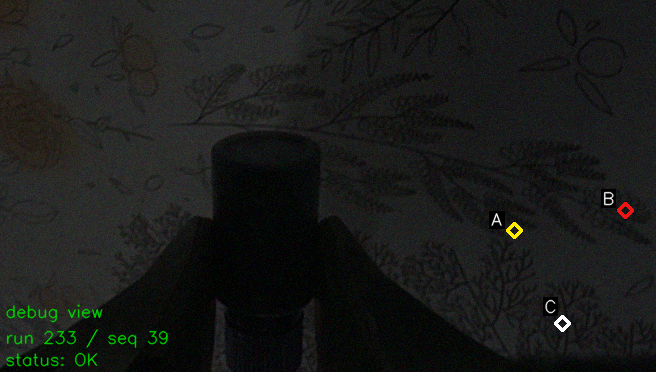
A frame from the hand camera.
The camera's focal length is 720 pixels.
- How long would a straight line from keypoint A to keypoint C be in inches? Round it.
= 1
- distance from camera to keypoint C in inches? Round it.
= 7
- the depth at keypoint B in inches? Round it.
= 6
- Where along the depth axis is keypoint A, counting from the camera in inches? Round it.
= 6
